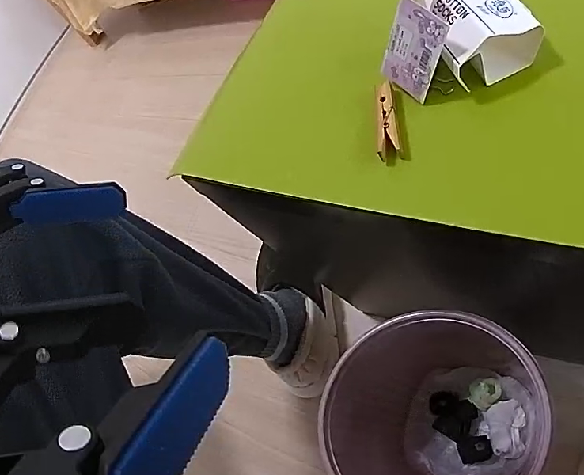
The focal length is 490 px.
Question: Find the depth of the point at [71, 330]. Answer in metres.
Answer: About 0.15 m from the camera.

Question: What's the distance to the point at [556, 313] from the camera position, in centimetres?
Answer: Close to 35 cm.

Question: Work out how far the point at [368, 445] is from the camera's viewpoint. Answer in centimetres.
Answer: 48 cm, roughly.

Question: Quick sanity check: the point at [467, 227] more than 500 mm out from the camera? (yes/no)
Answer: no

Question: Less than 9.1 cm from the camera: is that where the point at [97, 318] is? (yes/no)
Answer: no

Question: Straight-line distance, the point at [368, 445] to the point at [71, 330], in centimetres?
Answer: approx 41 cm

